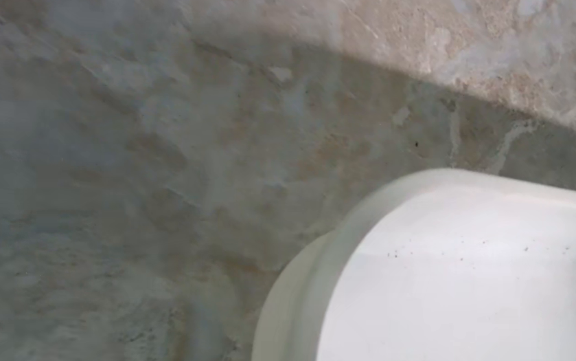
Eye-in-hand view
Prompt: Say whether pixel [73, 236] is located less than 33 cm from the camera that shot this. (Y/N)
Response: Y

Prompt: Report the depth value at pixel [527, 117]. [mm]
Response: Somewhere near 230 mm.

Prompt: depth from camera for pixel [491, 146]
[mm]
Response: Close to 214 mm.

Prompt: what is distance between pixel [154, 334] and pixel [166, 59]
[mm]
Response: Looks like 80 mm.

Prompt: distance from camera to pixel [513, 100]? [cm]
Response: Roughly 22.8 cm from the viewpoint.

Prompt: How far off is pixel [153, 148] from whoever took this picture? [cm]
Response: 16.0 cm, roughly.

